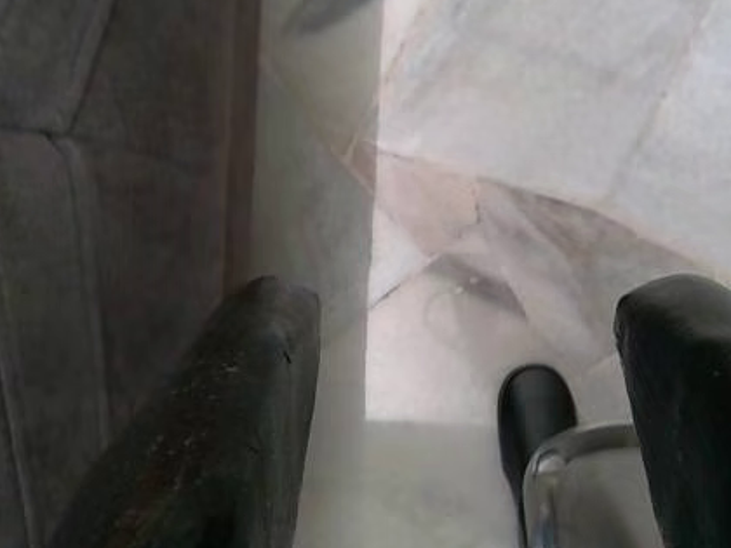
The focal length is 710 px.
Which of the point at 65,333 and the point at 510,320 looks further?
the point at 510,320

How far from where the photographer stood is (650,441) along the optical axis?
0.295ft

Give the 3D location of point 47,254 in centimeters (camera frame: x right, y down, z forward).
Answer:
(-12.6, -0.8, 29.3)

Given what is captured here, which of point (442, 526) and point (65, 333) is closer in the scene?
point (65, 333)

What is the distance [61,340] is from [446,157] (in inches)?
17.07

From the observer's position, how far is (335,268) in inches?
26.43

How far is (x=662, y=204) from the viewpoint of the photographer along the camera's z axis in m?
0.623

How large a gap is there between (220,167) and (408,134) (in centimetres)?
29.6

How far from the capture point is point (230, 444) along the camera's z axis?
0.065 meters

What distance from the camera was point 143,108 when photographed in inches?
12.91

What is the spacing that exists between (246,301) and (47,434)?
0.785ft

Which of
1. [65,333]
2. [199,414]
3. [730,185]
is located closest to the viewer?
[199,414]

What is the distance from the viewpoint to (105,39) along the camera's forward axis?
1.006 feet

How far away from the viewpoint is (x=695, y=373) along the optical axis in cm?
7.4

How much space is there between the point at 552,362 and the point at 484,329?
68 millimetres

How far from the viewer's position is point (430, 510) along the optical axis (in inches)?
25.78

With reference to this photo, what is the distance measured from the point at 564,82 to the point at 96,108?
45.8cm

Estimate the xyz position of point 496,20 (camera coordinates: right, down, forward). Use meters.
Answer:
(0.123, -0.238, 0.651)

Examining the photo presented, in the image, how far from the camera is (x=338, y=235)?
2.204 ft

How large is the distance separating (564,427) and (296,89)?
1.302 feet

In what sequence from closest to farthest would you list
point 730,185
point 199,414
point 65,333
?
1. point 199,414
2. point 65,333
3. point 730,185

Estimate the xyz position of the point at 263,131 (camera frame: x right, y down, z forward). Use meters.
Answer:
(-0.096, -0.137, 0.684)
